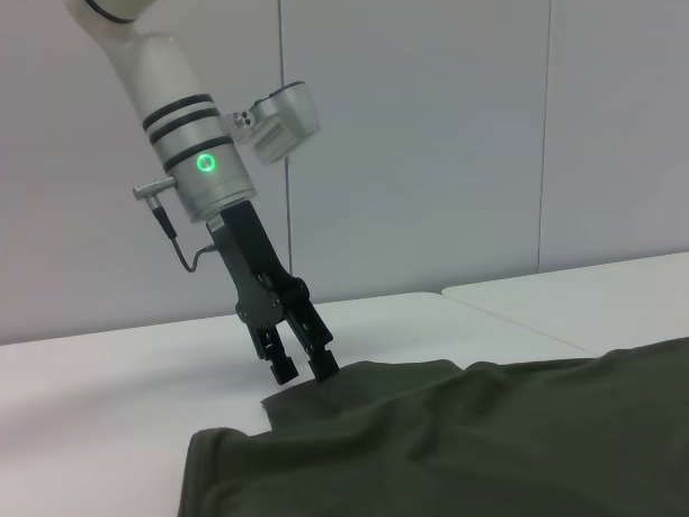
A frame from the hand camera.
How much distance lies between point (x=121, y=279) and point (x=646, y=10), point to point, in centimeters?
83.7 centimeters
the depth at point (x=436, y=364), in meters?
0.637 meters
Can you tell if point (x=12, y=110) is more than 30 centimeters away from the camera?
yep
